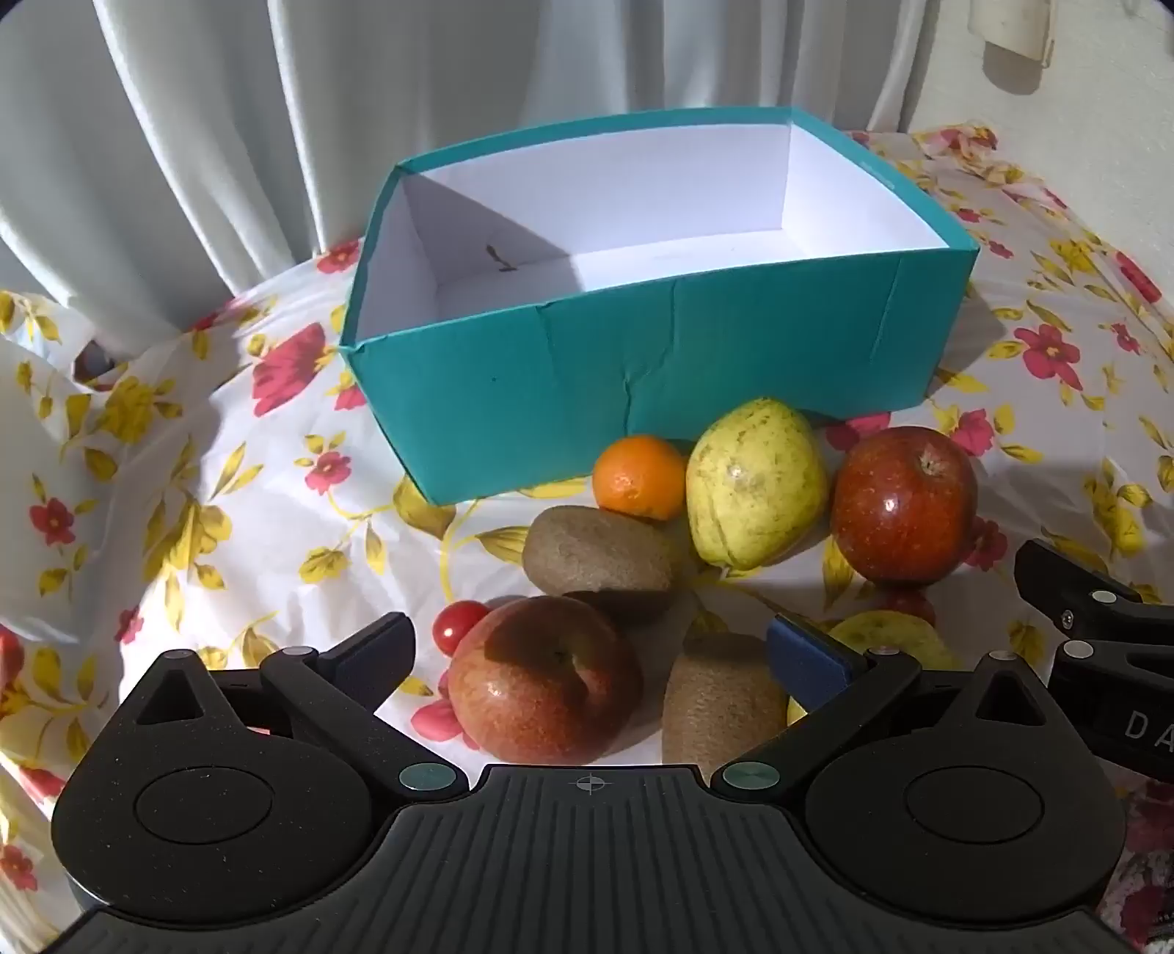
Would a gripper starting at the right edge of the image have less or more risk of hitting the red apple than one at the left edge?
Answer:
more
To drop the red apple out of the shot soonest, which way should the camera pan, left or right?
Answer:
left
